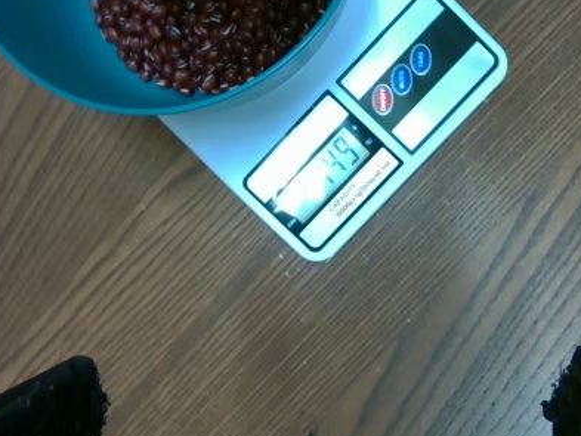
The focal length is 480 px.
* **the bowl @ column 27, row 58 vs the scale @ column 447, row 104 nearer:** the bowl
* **the spot at pixel column 203, row 302 distance from lens:** 0.285 m
* **viewer distance to the spot at pixel column 473, row 136:** 0.255 m
* **distance camera to the spot at pixel column 469, row 251:** 0.255 m
* **depth at the spot at pixel column 244, row 234:** 0.280 m
